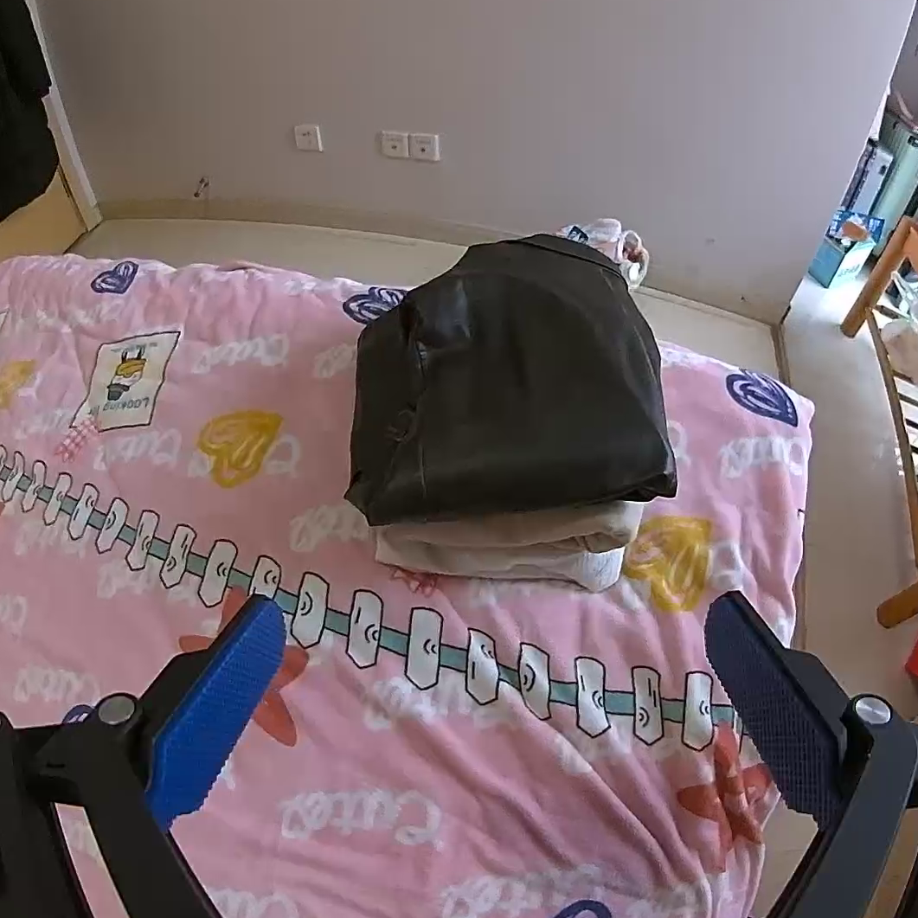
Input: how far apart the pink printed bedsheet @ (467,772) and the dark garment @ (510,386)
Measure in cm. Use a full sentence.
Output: Between the pink printed bedsheet @ (467,772) and the dark garment @ (510,386), the distance is 37.1 cm.
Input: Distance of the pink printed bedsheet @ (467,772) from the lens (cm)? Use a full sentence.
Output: The camera depth at the pink printed bedsheet @ (467,772) is 45.1 cm.
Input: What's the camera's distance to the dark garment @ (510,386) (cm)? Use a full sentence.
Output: The photo places the dark garment @ (510,386) at a depth of 47.0 cm.
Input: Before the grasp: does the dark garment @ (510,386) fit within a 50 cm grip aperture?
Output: yes
